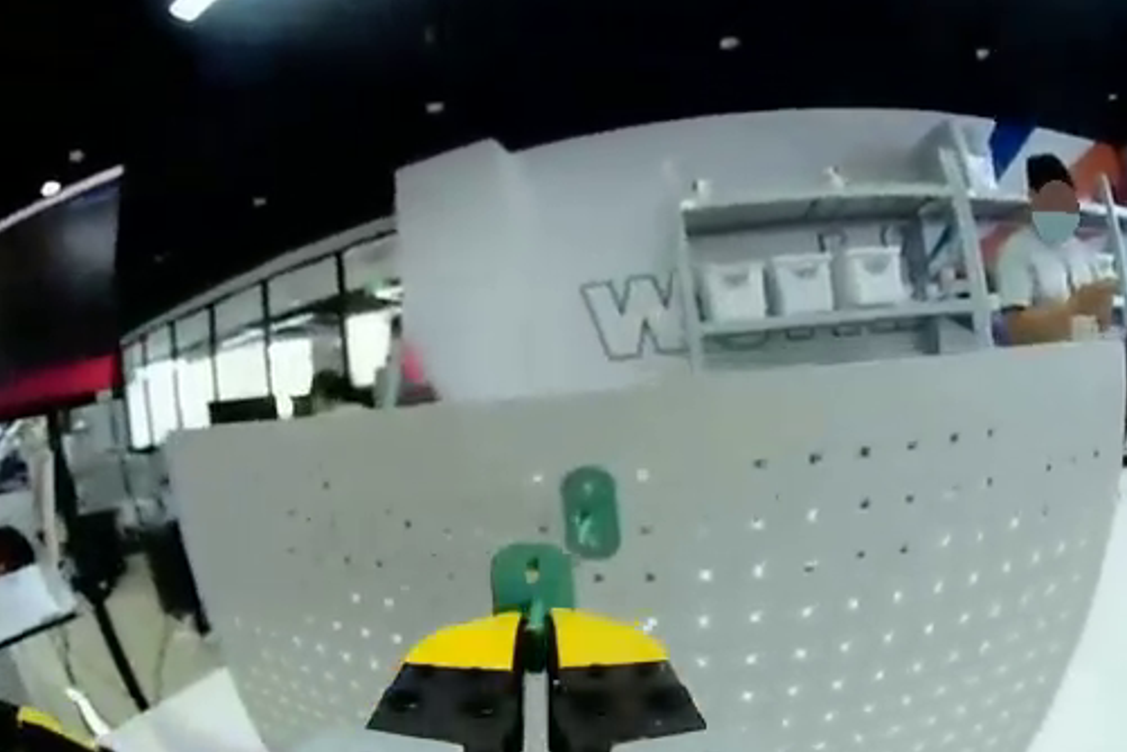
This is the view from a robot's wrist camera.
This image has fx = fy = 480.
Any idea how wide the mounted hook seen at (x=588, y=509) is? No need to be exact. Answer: Approximately 3 cm
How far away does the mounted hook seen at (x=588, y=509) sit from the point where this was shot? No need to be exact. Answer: Approximately 21 cm
